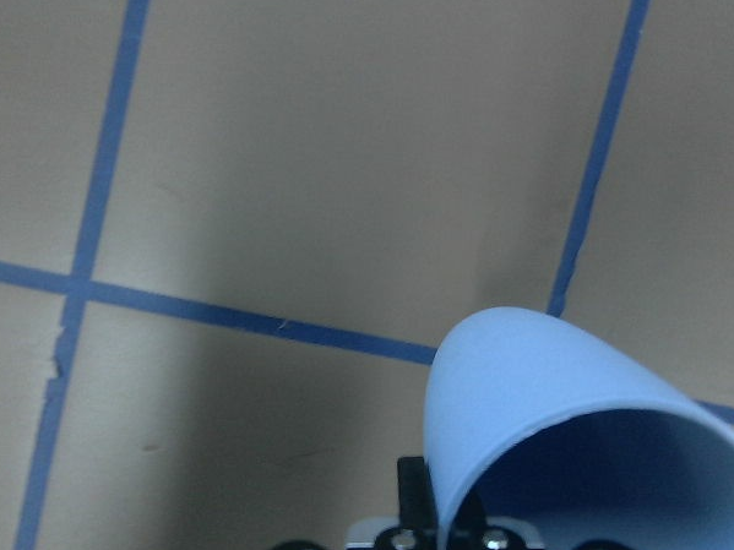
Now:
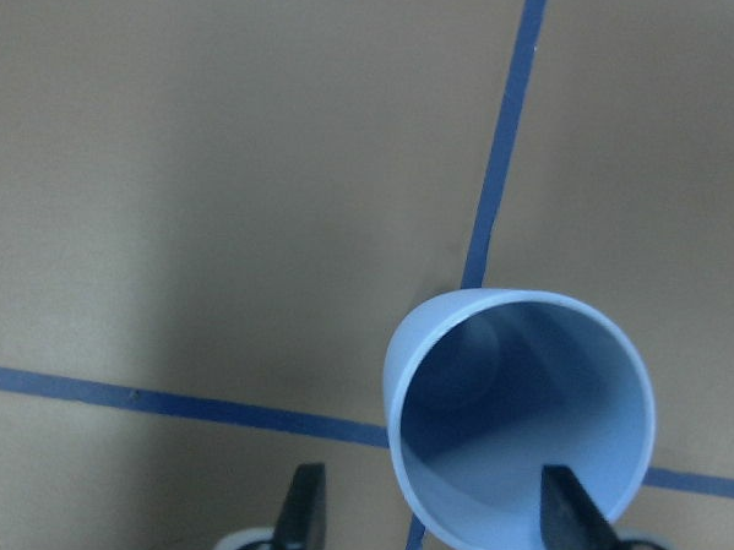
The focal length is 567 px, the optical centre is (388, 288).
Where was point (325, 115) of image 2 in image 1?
[407, 84]
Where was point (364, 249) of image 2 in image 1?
[437, 212]
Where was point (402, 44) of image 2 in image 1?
[482, 22]
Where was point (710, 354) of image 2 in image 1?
out of view
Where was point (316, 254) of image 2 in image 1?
[392, 214]
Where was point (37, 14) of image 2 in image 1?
out of view
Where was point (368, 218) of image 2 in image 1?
[442, 183]
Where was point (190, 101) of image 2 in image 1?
[284, 64]
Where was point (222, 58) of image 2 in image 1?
[316, 25]
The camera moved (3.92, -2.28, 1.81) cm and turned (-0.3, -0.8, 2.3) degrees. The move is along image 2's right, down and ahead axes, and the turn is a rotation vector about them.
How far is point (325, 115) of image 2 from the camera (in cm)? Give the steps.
Match in image 1: (407, 84)
Lens distortion: small
With the camera's turn undone = (407, 84) rotated by (0.3, 0.8, -2.3) degrees = (407, 80)
Parallax in x = 407 - 325 = 82 px
Pixels from centre = 407 - 388 = 19 px
Depth = (focal length * move right - pixels from centre * move ahead) / parallax = (567 * 3.92 - 19 * 1.81) / 82 = (2222.64 - 34.39) / 82 = 2188.25 / 82 = 26.7 cm
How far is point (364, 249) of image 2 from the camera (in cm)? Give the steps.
Match in image 1: (437, 212)
Lens distortion: small
With the camera's turn undone = (437, 212) rotated by (0.3, 0.8, -2.3) degrees = (442, 207)
Parallax in x = 442 - 364 = 78 px
Pixels from centre = 442 - 388 = 54 px
Depth = (focal length * move right - pixels from centre * move ahead) / parallax = (567 * 3.92 - 54 * 1.81) / 78 = (2222.64 - 97.74) / 78 = 2124.9 / 78 = 27.2 cm
